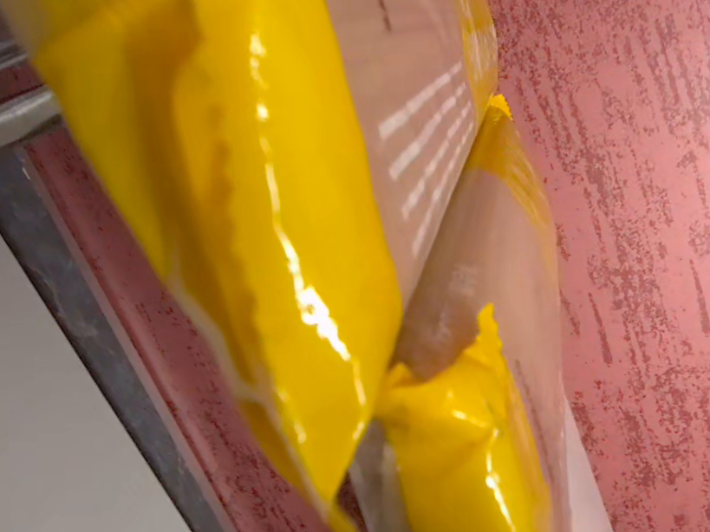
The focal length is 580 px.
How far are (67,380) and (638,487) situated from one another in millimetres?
445

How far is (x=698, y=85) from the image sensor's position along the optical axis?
387 mm

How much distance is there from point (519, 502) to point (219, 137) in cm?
5.7

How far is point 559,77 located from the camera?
420 mm

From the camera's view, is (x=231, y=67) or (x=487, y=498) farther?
(x=487, y=498)

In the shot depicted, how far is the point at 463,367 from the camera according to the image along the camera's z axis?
0.079m

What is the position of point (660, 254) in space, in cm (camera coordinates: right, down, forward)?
(24.4, -0.8, 43.0)

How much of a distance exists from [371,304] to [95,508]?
1.303 feet

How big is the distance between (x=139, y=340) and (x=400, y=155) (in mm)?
547

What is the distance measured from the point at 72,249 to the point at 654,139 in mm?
481

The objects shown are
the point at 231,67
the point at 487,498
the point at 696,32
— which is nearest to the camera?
the point at 231,67

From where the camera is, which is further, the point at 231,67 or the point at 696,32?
the point at 696,32

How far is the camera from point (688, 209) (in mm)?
413

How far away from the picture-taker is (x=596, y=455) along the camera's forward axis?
49.7cm

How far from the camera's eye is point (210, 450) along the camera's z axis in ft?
2.022

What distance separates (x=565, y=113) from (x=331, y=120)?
0.406m

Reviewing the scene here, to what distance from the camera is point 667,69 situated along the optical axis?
0.392 metres

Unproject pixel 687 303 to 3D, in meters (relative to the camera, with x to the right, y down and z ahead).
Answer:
(0.271, 0.030, 0.433)

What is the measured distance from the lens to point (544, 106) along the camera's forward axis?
16.89 inches

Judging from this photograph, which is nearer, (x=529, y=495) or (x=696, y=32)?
(x=529, y=495)

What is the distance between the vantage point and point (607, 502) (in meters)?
0.508

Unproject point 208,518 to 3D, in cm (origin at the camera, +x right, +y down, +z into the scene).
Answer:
(-11.8, 20.7, 58.0)

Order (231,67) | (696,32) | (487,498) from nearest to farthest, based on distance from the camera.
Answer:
1. (231,67)
2. (487,498)
3. (696,32)
